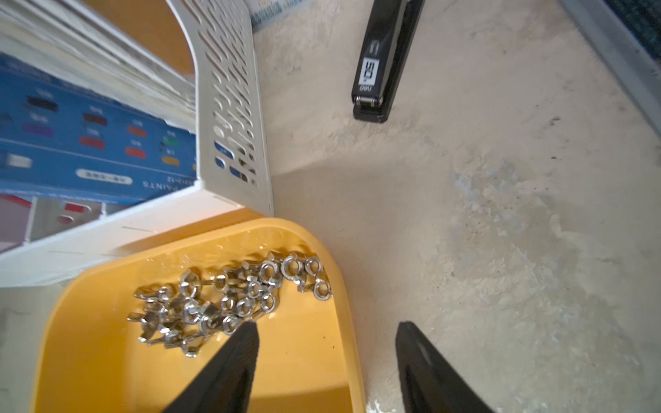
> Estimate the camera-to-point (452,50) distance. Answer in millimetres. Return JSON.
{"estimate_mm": 225}
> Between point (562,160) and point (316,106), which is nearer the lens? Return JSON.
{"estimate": "point (562,160)"}
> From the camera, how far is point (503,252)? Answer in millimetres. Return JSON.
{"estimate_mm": 173}
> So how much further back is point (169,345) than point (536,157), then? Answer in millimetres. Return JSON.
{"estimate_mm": 33}
